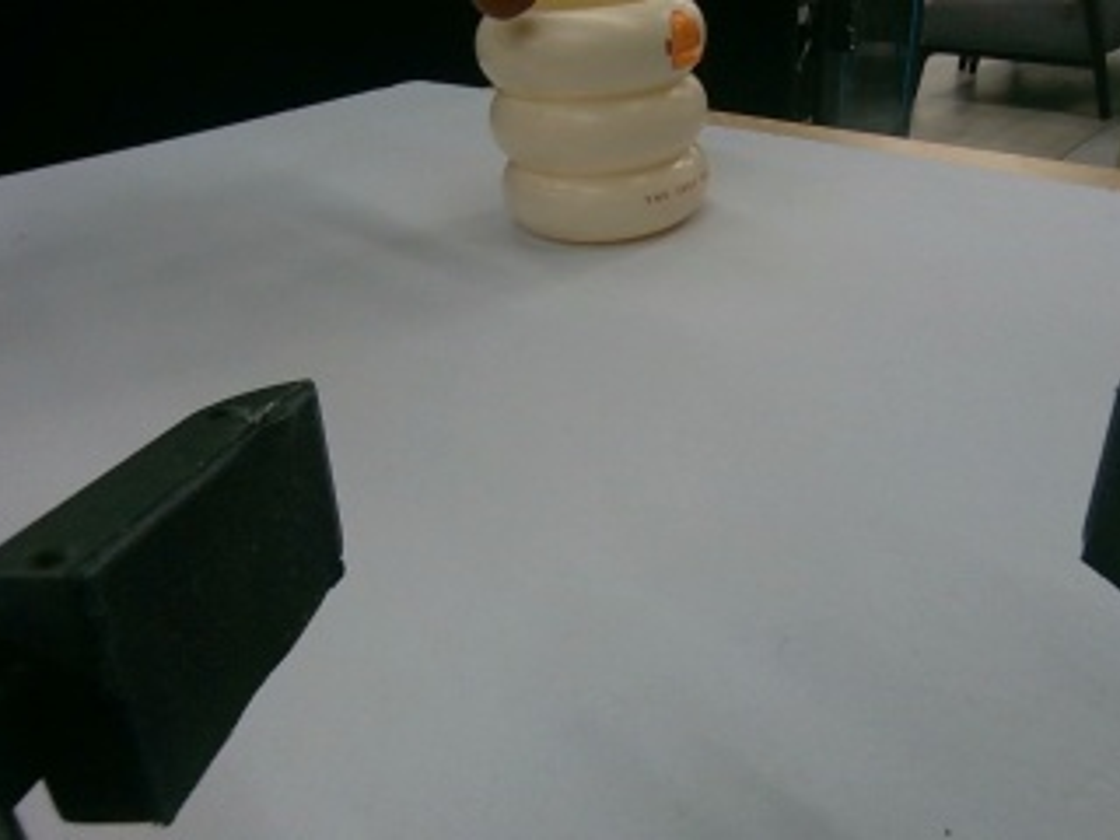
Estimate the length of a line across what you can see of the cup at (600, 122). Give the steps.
Real size ≈ 9.6 cm
Edges: (491, 122), (701, 122)
Size in the image = 701 − 491 = 210 px
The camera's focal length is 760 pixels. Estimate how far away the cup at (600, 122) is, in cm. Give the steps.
Depth = focal length × real size / size in the image = 760 × 9.6 / 210 = 34.7 cm
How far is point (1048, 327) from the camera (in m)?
0.274
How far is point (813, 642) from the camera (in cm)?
16.9
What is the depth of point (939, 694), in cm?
15.6
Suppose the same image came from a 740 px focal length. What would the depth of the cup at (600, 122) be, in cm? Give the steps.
Depth = focal length × real size / size in the image = 740 × 9.6 / 210 = 33.8 cm
